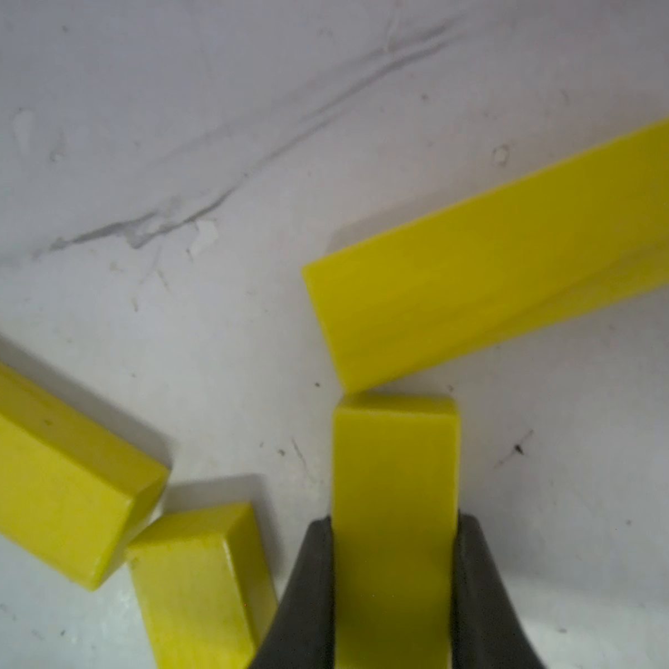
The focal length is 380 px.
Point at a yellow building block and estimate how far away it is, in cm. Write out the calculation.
Pixel: (393, 435)
Edges: (333, 531), (454, 534)
Size in pixels = √((454 − 333)² + (534 − 531)²) = 121 px
Real size ≈ 2.6 cm
Depth = focal length × real size ÷ size in pixels = 380 × 2.6 ÷ 121 = 8.2 cm
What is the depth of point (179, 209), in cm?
9.4
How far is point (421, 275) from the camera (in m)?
0.080
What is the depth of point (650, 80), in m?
0.082
